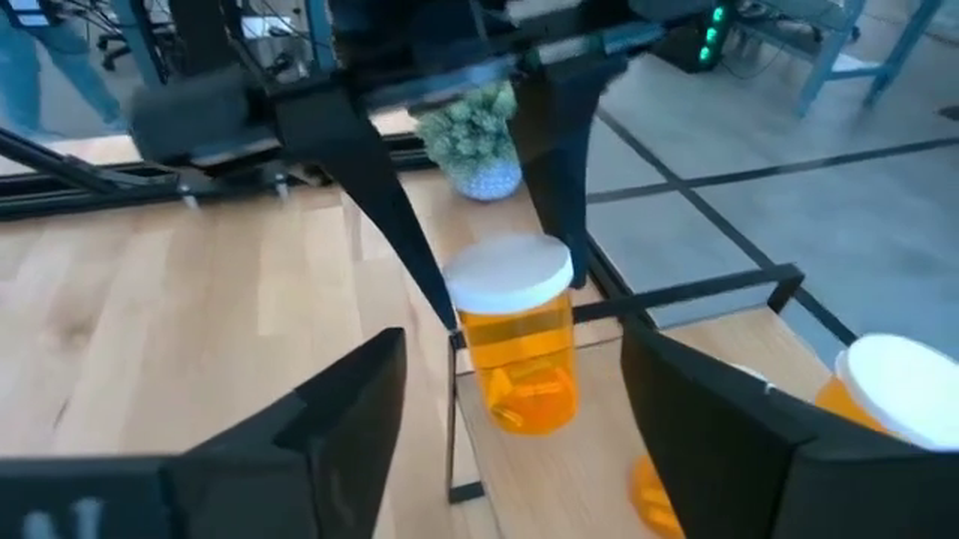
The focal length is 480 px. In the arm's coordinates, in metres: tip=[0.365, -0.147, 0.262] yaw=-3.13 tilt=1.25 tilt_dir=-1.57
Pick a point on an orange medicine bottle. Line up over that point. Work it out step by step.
Orange medicine bottle: pixel (517, 352)
Spot straight below the gripper: below the image
Offset right in the image ≈ 0.004 m
Offset up in the image ≈ 0.041 m
Image right, in the arm's axes = (cos(yaw), sin(yaw)) = (cos(-3.13), sin(-3.13)) = (-1.000, -0.012)
Image up, in the arm's axes = (-sin(yaw), cos(yaw)) = (0.012, -1.000)
Move = offset right × image right + offset up × image up = 0.004 × (-1.000, -0.012) + 0.041 × (0.012, -1.000) = (-0.004, -0.041) m
Goal = tip + move = (0.365, -0.147) + (-0.004, -0.041) = (0.361, -0.188) m
Distance to move = √((-0.004)² + (-0.041)²) = 0.041 m
Lined up already (within 0.02 m)? 0.041 ≥ 0.02, so no
